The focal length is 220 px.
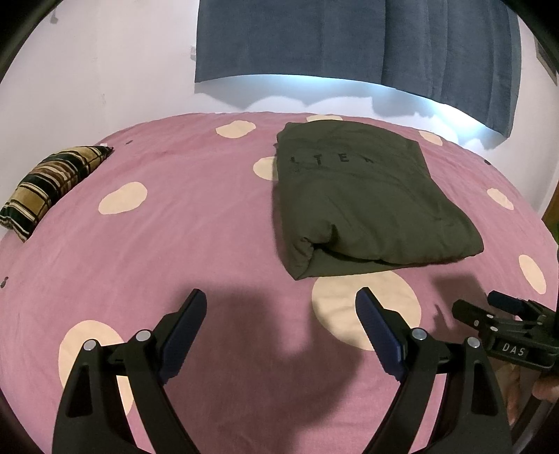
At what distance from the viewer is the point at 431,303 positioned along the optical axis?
0.538 ft

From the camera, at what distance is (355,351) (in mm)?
138

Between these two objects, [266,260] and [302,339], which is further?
[266,260]

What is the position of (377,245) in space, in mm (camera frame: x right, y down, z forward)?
(88, 11, 182)

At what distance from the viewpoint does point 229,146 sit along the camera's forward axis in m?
0.418

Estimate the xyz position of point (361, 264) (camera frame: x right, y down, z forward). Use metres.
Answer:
(0.079, 0.031, 0.201)

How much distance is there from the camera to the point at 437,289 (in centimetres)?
17.5

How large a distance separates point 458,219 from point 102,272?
41.3 cm

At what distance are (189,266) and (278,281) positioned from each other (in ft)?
0.285

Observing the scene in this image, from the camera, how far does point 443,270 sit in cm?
19.2

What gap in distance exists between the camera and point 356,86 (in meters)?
0.651

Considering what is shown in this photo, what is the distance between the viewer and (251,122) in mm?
516

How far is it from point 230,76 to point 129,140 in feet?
1.341

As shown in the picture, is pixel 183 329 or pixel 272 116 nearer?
pixel 183 329

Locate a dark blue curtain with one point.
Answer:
[349, 42]

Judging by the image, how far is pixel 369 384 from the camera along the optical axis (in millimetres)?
117

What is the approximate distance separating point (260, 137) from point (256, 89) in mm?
428

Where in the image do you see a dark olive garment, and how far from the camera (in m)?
(363,199), 0.202 m

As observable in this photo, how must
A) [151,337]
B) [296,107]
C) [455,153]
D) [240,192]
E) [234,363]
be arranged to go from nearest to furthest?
[151,337] < [234,363] < [240,192] < [455,153] < [296,107]
